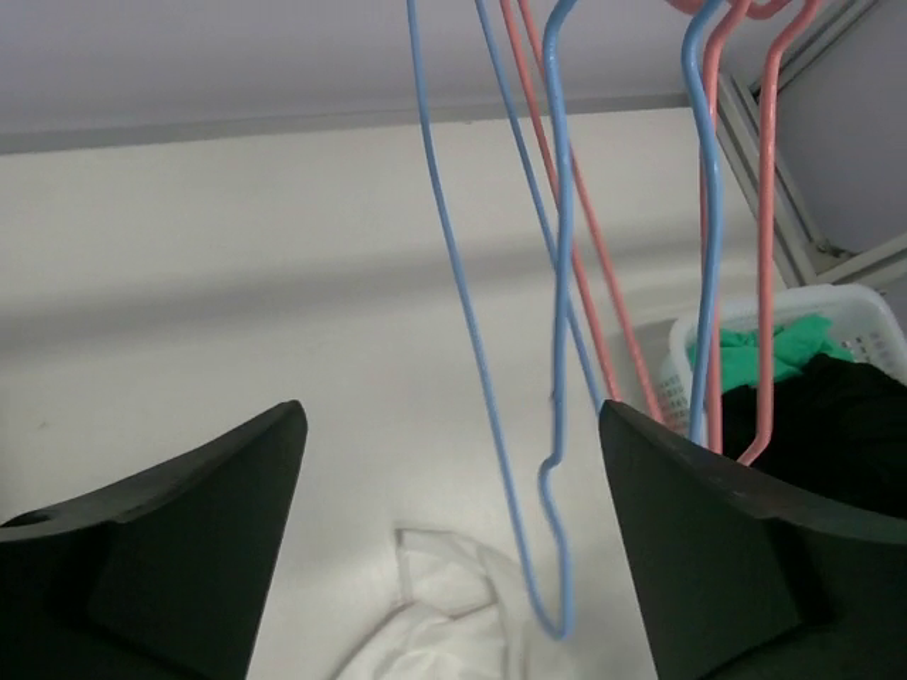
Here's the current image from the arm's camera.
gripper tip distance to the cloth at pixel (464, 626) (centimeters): 38.9
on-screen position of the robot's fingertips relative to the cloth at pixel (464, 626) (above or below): above
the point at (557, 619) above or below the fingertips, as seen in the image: below
